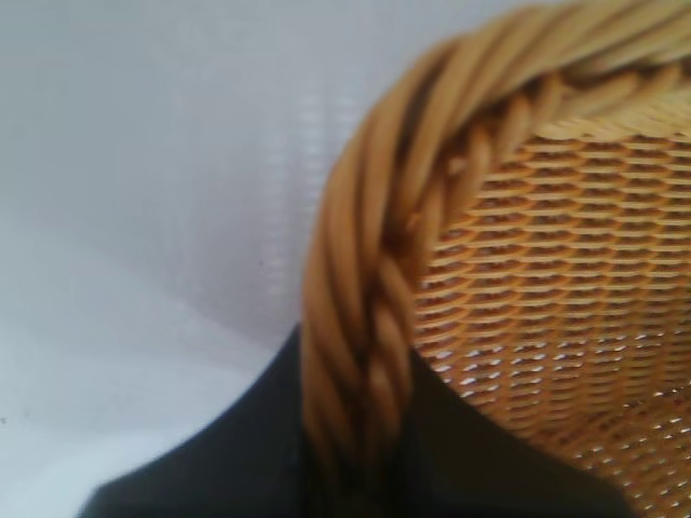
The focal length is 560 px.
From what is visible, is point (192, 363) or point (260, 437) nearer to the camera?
point (260, 437)

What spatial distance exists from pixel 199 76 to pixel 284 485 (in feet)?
0.477

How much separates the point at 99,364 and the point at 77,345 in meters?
0.011

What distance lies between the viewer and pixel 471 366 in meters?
0.187

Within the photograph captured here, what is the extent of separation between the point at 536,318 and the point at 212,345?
0.384ft

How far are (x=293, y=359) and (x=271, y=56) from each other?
115 mm

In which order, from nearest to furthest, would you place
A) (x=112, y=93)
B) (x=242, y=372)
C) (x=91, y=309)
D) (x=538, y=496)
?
(x=538, y=496), (x=112, y=93), (x=91, y=309), (x=242, y=372)

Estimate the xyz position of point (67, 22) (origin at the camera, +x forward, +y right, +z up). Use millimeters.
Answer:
(159, -81, 63)

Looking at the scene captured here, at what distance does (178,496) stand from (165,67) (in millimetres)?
146

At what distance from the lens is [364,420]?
88 millimetres

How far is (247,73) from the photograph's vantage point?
0.180 m

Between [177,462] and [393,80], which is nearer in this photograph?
[177,462]

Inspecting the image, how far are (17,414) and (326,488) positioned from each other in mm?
158

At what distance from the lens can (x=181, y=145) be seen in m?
0.181

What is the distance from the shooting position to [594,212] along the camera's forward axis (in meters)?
0.179

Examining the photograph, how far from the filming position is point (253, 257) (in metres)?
0.202

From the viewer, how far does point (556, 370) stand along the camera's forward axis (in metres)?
0.197

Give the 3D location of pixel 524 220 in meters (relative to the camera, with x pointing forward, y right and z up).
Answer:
(0.172, 0.053, 0.007)

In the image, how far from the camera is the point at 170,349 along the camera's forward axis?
0.205 meters

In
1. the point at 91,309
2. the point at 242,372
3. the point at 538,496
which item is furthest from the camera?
the point at 242,372

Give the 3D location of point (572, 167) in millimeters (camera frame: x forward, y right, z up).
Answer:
(170, 67, 23)

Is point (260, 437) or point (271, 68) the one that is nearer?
point (260, 437)

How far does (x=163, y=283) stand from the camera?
19.5 cm
